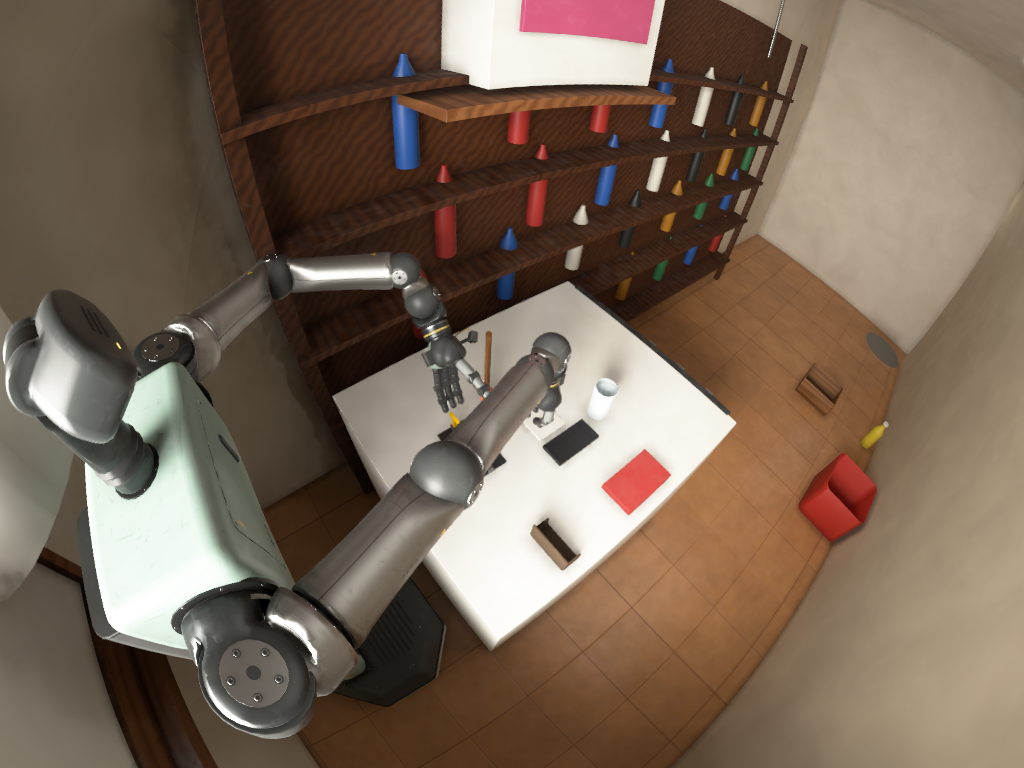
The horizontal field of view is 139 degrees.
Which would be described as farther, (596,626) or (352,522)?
(352,522)

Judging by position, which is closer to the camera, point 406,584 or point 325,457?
point 406,584

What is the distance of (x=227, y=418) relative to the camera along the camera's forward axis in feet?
4.352

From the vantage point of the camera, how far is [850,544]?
1614 mm

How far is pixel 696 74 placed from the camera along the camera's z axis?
1495mm

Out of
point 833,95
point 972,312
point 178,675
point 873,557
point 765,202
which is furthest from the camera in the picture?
point 765,202

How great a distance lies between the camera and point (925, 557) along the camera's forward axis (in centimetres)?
90.8

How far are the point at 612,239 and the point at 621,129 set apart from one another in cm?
62.6

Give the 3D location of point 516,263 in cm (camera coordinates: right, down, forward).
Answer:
(1.6, -43.9, 149.7)

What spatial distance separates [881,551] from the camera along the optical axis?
125.9 cm

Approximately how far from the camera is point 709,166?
214.8 cm

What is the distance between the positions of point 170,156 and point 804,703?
2487mm

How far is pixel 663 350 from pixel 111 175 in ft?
9.389

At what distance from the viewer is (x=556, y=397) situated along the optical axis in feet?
2.866

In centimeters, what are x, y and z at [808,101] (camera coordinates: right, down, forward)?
(280.5, -267.2, 265.5)

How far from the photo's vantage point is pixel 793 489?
2.052 metres

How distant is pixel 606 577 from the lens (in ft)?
5.706

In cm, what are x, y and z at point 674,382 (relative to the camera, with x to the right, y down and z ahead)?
(55.1, -0.5, 136.1)

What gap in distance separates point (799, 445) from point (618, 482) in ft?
6.363

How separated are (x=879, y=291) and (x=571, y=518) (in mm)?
4273

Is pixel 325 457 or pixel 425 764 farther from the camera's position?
pixel 325 457

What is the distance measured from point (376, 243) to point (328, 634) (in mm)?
1131

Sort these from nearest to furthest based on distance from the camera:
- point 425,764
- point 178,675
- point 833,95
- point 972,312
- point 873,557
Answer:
point 178,675, point 425,764, point 873,557, point 972,312, point 833,95
